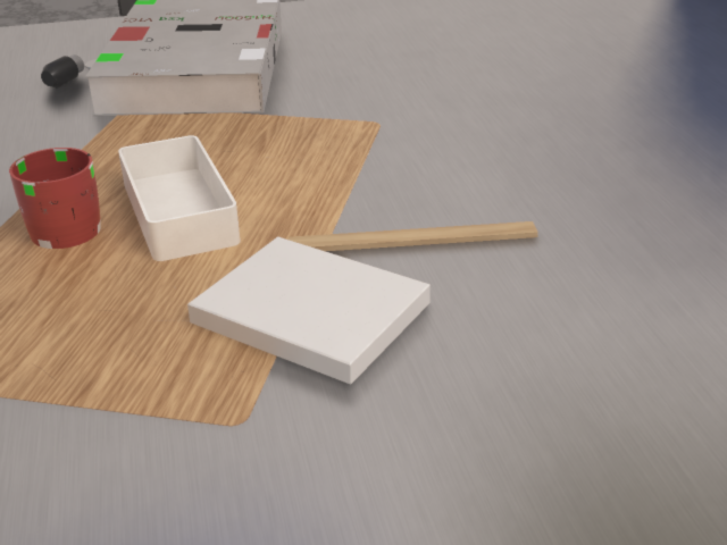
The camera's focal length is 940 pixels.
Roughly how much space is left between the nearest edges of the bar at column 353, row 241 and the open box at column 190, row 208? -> approximately 0.030 m
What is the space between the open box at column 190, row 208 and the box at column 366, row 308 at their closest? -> approximately 0.030 m
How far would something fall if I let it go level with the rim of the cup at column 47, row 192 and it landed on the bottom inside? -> approximately 0.042 m
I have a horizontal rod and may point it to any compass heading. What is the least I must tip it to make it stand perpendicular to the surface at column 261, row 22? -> approximately 90 deg
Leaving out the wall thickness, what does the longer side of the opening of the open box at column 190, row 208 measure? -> approximately 0.111 m
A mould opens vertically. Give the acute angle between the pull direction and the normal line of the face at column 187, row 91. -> approximately 90 deg
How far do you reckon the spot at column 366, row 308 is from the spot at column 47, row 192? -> approximately 0.211 m
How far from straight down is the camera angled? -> approximately 57 deg
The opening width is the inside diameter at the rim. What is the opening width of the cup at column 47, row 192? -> approximately 0.046 m
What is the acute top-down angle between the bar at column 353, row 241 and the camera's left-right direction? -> approximately 5 deg
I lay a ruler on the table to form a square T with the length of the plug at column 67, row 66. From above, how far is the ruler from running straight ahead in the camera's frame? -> approximately 66 deg
